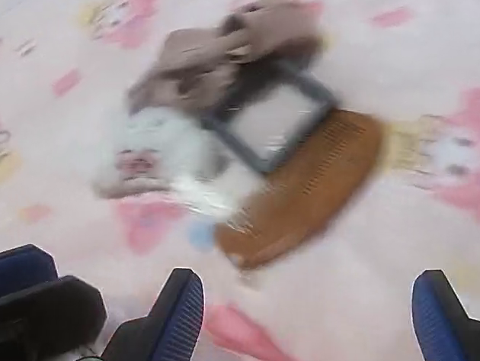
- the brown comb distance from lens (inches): 10.9
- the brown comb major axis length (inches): 4.7
